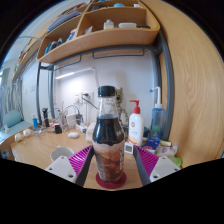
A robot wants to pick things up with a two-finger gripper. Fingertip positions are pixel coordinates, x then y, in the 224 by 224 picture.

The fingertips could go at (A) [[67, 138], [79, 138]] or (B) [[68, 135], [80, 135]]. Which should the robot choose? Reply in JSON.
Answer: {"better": "B", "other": "slips"}

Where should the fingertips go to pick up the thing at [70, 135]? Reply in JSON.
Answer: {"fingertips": [[67, 137], [79, 136]]}

